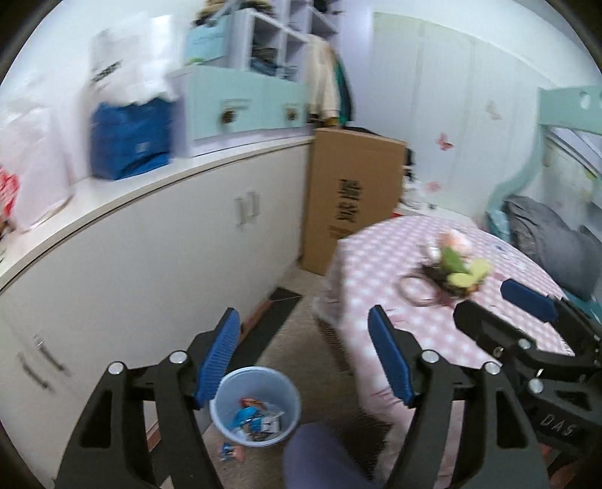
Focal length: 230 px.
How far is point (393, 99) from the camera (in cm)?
129.7
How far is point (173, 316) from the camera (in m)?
0.570
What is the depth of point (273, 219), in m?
0.976
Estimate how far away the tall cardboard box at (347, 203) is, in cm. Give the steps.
Actual span: about 46.1 cm
Edge pixels: (304, 198), (393, 209)
Apparent span = sqrt((393 - 304)^2 + (209 - 198)^2) = 90 px
Depth = focal length * actual span / apparent span = 230 * 46.1 / 90 = 117.8 cm
